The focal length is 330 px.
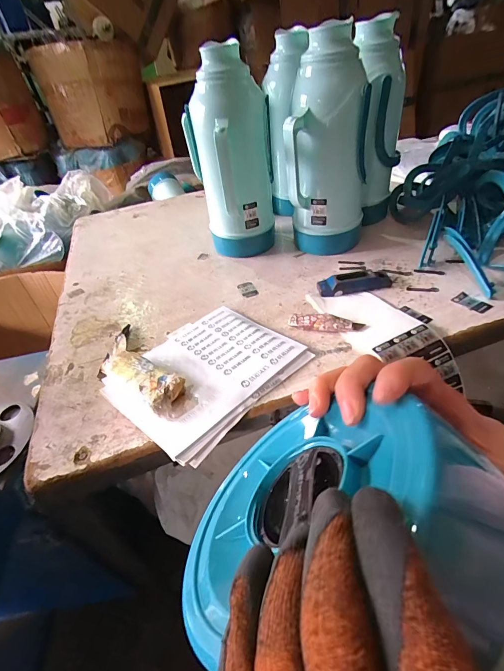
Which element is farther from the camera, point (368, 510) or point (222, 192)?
point (222, 192)

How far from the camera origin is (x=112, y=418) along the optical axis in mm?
460

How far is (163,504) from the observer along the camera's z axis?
20.01 inches

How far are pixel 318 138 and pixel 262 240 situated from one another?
0.274 meters

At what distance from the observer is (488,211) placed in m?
0.843

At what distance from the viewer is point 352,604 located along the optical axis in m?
0.087

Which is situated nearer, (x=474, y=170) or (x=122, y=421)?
(x=122, y=421)

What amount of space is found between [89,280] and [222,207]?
363 mm

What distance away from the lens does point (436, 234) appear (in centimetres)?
67.0

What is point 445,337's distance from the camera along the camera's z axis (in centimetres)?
51.0

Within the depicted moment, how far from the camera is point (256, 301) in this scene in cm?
65.6

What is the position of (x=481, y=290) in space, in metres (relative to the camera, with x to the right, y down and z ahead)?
(0.402, -0.078, 0.584)

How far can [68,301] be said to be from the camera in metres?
0.721

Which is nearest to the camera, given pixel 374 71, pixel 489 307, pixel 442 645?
pixel 442 645

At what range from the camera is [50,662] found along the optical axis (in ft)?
2.327

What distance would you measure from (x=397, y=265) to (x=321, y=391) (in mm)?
574

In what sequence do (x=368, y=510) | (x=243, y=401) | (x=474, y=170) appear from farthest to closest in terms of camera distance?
(x=474, y=170) > (x=243, y=401) > (x=368, y=510)

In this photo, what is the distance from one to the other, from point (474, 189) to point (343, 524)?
0.864 m

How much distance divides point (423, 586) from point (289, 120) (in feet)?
2.218

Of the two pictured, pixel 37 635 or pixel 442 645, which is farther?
pixel 37 635

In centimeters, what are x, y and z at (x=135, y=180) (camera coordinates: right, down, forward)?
(-69.6, -92.1, 197.1)

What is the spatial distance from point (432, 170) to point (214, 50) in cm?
62.2

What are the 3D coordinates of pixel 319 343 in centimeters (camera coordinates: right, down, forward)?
(10.9, 1.3, 53.6)
